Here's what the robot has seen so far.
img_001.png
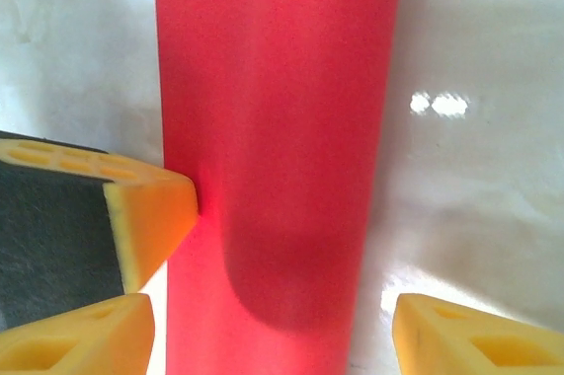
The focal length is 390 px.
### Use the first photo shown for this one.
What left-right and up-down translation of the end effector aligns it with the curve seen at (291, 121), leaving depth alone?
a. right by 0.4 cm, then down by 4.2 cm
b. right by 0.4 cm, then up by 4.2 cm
b

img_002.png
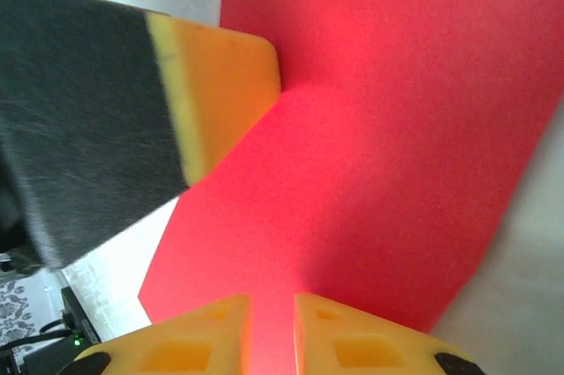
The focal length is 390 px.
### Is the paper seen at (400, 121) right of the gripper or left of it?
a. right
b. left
a

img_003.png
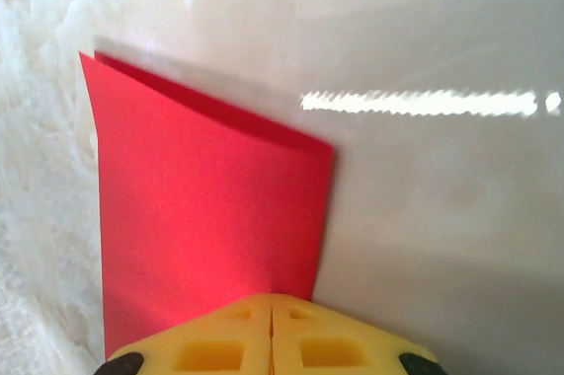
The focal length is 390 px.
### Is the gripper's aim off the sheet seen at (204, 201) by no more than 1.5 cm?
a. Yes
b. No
b

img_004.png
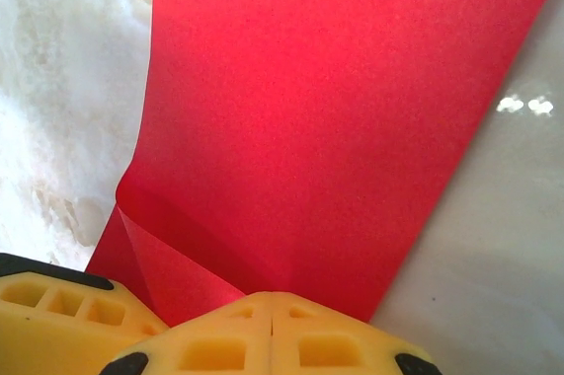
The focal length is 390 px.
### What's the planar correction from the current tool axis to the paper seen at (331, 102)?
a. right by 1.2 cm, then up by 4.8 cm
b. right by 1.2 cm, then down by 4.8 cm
a

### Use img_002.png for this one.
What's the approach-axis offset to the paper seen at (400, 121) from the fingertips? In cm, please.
0.7 cm

